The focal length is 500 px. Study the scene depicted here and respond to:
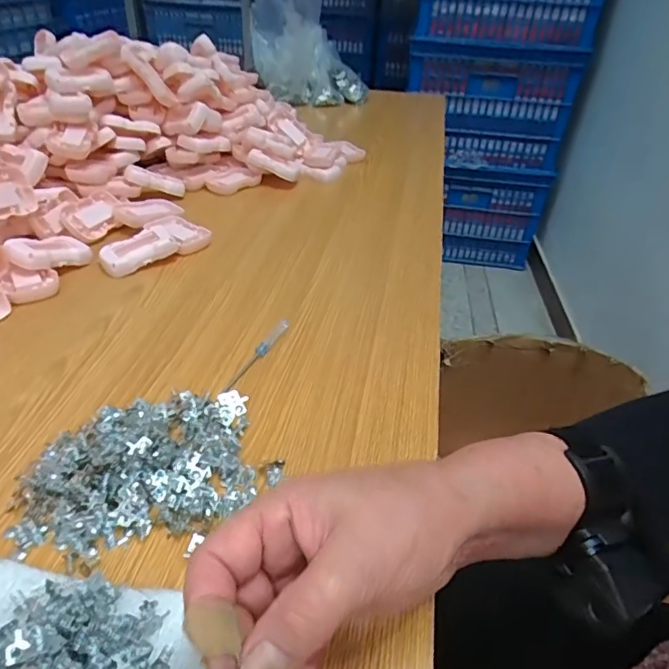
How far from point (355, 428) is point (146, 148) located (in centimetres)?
66.2

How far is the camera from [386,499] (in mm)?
222

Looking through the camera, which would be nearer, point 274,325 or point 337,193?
point 274,325

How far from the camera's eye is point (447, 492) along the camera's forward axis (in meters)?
0.23

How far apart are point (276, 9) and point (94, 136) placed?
2.536ft

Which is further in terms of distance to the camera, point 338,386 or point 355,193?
point 355,193

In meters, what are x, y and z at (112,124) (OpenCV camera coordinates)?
(-0.345, -0.327, 0.777)

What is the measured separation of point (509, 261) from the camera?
6.821 ft

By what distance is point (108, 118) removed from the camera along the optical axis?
2.527 feet

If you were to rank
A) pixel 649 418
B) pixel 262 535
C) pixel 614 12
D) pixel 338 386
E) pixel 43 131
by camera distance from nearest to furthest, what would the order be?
1. pixel 262 535
2. pixel 649 418
3. pixel 338 386
4. pixel 43 131
5. pixel 614 12

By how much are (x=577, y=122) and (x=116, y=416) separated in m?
1.68

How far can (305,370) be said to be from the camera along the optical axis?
1.540ft

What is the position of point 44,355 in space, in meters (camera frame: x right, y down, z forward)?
(-0.272, 0.020, 0.469)

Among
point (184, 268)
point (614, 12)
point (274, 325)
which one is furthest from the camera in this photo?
point (614, 12)

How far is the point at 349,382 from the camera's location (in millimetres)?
459

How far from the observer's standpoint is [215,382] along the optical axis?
17.82 inches

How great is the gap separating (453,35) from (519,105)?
0.30 meters

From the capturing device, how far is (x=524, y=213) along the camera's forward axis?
1.87 meters

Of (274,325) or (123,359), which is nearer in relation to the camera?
(123,359)

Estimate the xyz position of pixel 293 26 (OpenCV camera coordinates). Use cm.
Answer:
(-10.0, -75.4, 122.5)

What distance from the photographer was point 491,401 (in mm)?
1040

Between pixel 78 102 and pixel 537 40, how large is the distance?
1.12m

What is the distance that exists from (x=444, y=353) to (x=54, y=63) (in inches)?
32.32
